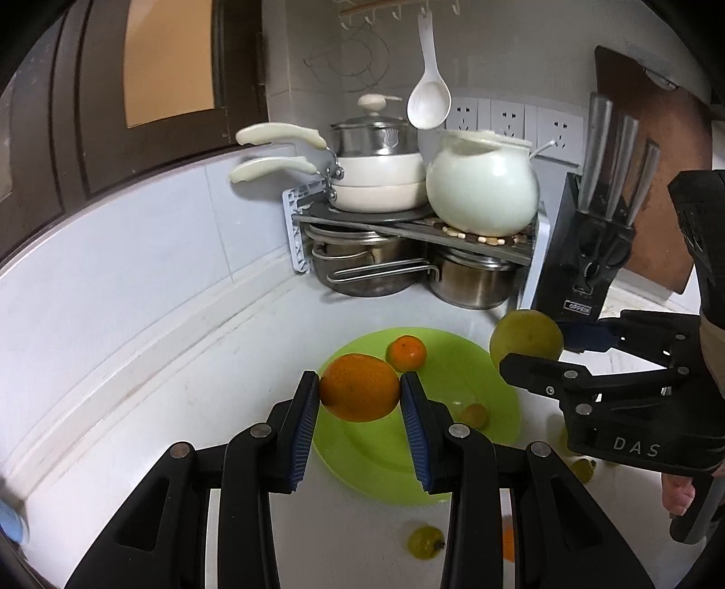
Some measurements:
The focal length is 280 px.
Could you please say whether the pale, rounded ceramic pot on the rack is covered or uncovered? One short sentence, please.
The pale ceramic pot is covered with its lid.
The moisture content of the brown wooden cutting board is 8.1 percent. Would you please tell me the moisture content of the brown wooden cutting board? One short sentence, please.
The cutting board's moisture content is 8.1 percent.
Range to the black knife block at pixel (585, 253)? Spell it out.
twenty-four centimetres
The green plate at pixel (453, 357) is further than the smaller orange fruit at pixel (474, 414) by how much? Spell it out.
eight centimetres
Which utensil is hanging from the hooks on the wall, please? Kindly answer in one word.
Spoon
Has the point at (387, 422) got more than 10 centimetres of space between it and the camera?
yes
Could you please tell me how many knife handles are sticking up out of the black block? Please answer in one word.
Three
